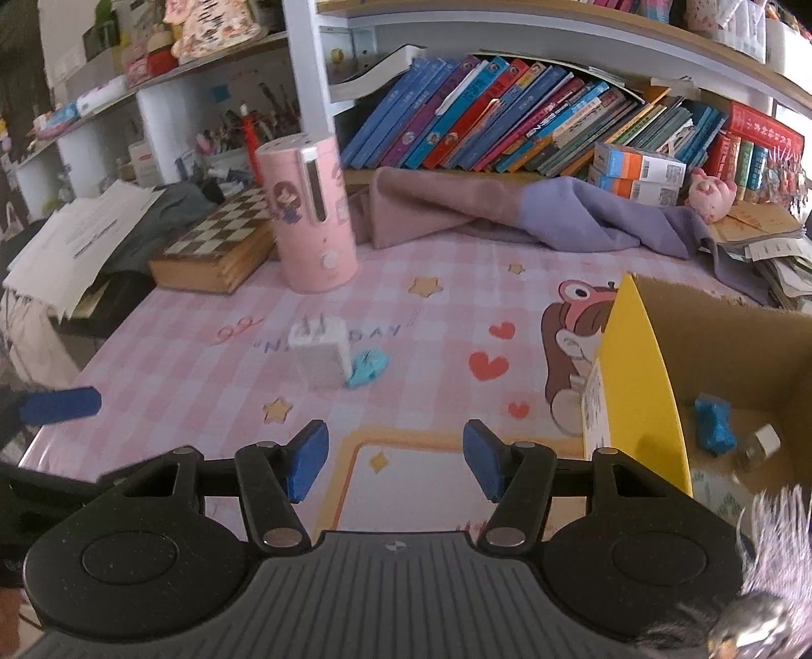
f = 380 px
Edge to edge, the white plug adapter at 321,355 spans 4 centimeters.
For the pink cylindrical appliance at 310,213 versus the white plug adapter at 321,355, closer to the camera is the white plug adapter.
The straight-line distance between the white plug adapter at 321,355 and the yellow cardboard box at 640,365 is 22 centimeters.
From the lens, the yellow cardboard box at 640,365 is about 17 centimeters away.
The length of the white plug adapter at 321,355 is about 6 centimeters.
